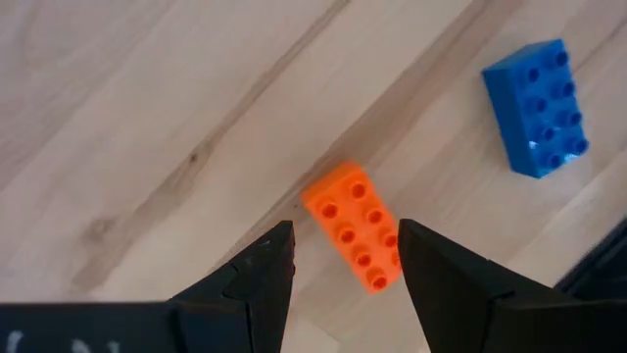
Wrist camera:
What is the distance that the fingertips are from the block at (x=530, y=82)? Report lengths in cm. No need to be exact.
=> I estimate 12cm.
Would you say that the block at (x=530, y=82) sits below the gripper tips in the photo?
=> No.
